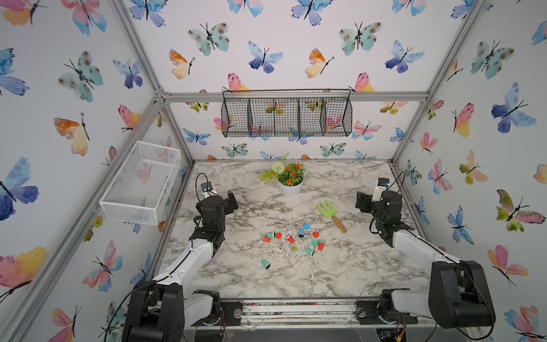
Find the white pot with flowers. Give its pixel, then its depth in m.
(289, 176), 0.972 m
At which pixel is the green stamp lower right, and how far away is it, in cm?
(310, 252), 87.6 cm
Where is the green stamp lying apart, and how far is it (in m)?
(265, 264), 0.848 m
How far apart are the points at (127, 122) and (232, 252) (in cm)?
64.4
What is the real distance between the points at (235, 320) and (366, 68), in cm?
108.4
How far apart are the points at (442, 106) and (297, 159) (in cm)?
71.7
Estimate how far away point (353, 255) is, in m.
0.890
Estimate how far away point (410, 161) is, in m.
1.138
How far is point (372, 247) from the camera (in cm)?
91.7
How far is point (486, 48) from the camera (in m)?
0.702
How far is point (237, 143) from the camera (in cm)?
119.8
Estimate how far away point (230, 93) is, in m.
0.956
